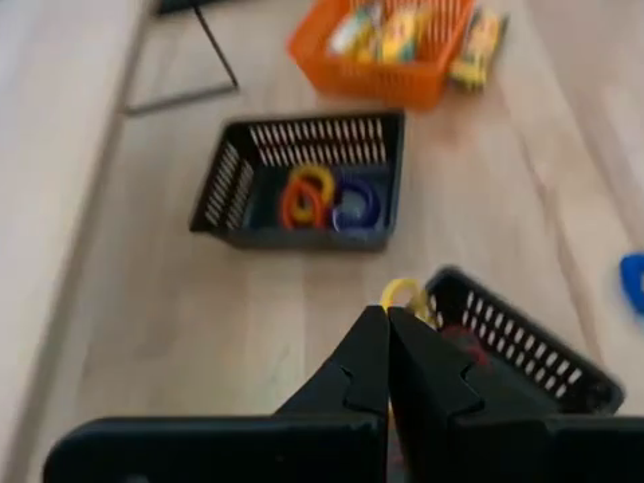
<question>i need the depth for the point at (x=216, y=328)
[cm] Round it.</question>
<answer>35</answer>
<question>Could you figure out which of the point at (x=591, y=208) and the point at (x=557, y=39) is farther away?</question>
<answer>point at (x=557, y=39)</answer>
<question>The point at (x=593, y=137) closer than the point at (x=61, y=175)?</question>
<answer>no</answer>
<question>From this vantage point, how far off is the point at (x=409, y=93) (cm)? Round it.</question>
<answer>39</answer>
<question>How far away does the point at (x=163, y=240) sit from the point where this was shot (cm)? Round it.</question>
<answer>41</answer>
